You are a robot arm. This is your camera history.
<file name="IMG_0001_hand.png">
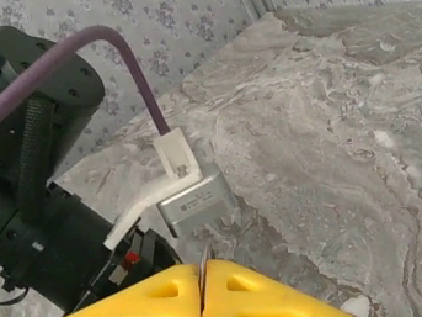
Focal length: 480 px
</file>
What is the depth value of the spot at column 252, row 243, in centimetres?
43.2 cm
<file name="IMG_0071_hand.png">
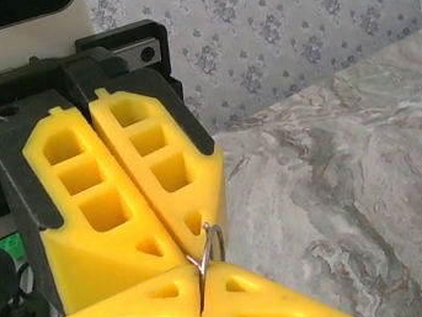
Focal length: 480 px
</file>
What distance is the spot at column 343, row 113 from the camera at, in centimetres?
66.5 cm
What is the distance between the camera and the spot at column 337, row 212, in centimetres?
51.5 cm
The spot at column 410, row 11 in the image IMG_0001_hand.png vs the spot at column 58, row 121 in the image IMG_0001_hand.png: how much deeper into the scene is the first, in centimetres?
38.6 cm
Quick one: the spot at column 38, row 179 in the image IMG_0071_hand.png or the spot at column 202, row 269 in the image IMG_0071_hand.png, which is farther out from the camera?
the spot at column 38, row 179 in the image IMG_0071_hand.png
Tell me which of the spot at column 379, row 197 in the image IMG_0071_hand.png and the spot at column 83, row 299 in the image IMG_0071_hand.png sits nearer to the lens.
the spot at column 83, row 299 in the image IMG_0071_hand.png
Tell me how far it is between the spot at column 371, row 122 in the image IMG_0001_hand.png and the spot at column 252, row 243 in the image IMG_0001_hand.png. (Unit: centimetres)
17.3 cm
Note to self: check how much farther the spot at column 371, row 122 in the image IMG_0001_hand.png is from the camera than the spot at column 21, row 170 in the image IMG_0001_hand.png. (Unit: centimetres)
24.2 cm
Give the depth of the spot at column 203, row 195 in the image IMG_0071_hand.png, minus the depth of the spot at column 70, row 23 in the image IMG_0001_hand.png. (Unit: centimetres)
-62.9 cm
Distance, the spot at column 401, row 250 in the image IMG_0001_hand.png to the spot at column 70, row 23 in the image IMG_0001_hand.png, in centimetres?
60.7 cm
